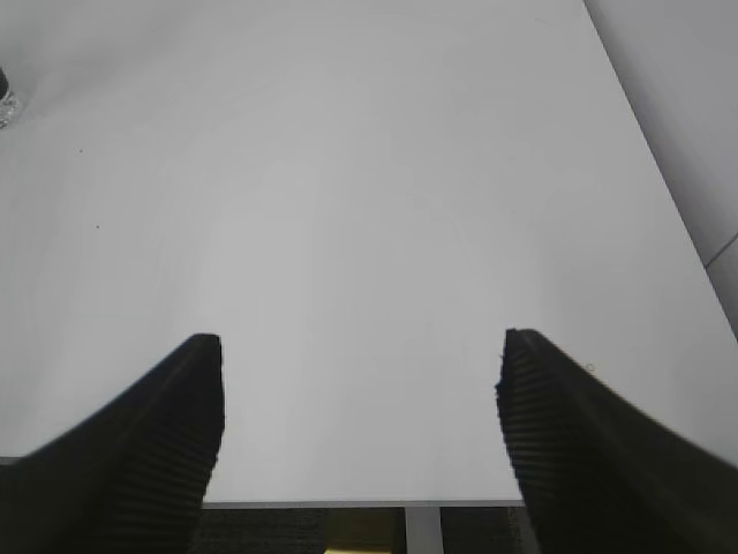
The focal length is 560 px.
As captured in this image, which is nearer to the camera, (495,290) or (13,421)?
(13,421)

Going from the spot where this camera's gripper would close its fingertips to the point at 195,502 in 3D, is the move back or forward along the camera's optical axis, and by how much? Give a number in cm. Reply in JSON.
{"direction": "back", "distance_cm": 1.9}

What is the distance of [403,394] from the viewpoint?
36.4 cm

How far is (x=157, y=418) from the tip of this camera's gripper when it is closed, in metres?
0.047

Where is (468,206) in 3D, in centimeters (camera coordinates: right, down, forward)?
(8.0, -4.1, 46.3)

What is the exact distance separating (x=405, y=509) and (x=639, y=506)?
32.4 cm

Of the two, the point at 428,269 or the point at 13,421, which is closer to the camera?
the point at 13,421

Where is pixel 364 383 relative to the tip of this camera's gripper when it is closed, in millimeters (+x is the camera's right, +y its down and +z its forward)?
(-3, 57, 244)

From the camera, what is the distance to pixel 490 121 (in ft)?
1.724

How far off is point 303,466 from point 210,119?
0.302m

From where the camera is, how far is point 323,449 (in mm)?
339

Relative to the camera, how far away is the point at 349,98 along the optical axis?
523 mm

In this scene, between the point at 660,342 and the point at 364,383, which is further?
the point at 660,342

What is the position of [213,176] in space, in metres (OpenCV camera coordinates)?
(-0.125, -0.063, 0.450)

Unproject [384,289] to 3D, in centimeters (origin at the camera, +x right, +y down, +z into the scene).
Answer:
(0.9, 2.4, 40.8)

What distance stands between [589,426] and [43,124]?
501mm

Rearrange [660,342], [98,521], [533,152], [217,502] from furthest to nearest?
[533,152] > [660,342] > [217,502] > [98,521]

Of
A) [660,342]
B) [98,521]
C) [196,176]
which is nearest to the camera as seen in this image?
[98,521]

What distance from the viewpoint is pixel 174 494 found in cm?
9.3

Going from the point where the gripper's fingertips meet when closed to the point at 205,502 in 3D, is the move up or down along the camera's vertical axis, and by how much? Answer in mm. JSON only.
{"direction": "down", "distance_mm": 111}

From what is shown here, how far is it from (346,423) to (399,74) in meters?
0.347

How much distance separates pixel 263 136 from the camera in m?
0.482

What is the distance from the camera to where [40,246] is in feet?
1.303

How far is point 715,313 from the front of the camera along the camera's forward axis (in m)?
0.430

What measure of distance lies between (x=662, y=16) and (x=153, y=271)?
522mm

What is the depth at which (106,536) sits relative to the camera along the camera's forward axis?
0.223 ft

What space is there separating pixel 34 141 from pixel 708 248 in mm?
562
